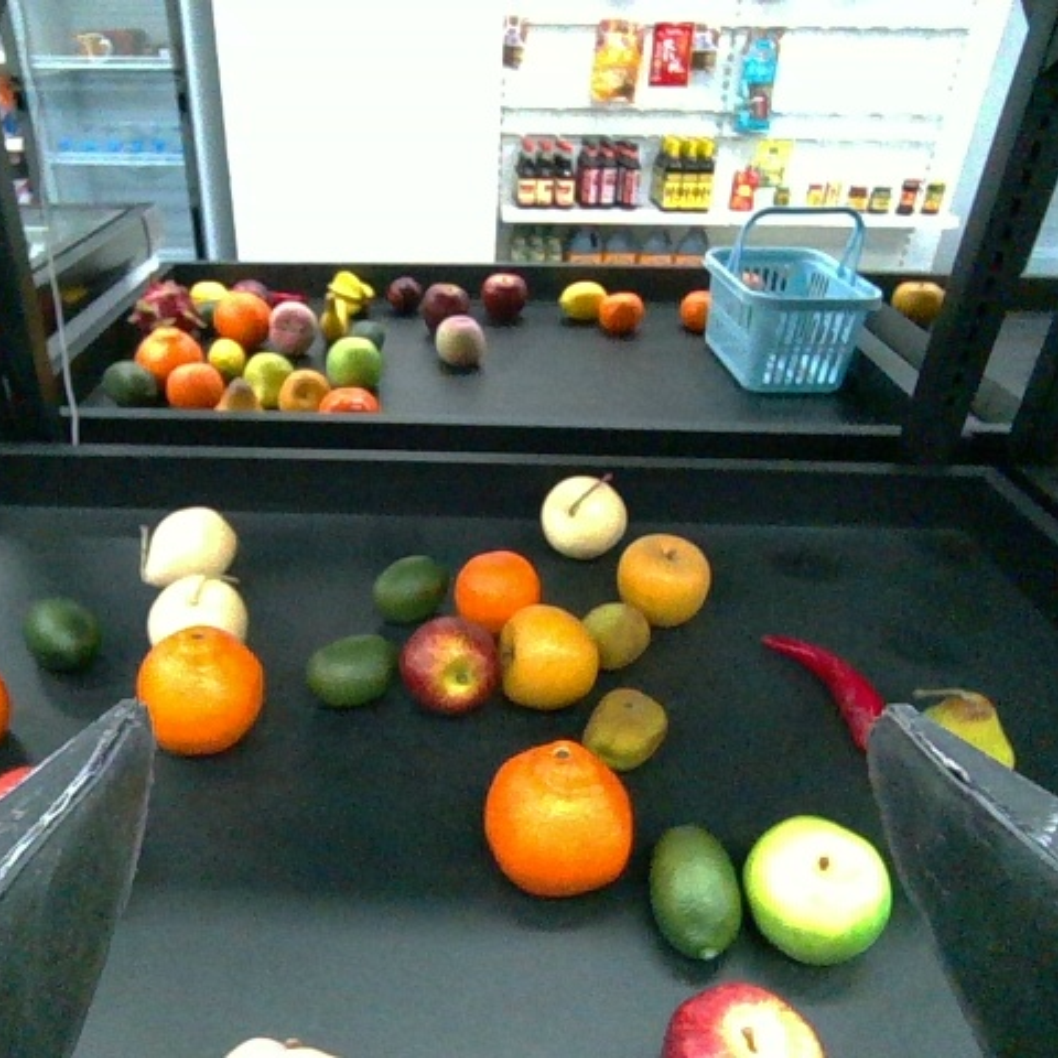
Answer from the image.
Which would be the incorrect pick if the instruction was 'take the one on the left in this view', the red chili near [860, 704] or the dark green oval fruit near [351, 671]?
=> the red chili
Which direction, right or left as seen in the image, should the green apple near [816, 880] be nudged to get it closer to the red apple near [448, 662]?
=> left
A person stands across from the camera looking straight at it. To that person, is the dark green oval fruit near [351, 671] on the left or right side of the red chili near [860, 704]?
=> right
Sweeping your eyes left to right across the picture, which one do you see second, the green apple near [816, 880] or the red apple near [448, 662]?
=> the green apple
